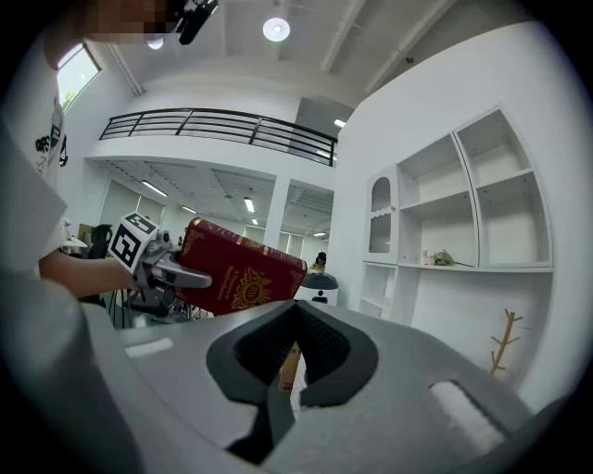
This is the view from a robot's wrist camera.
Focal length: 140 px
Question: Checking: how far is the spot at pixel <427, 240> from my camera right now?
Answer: It's 68.0 cm away.

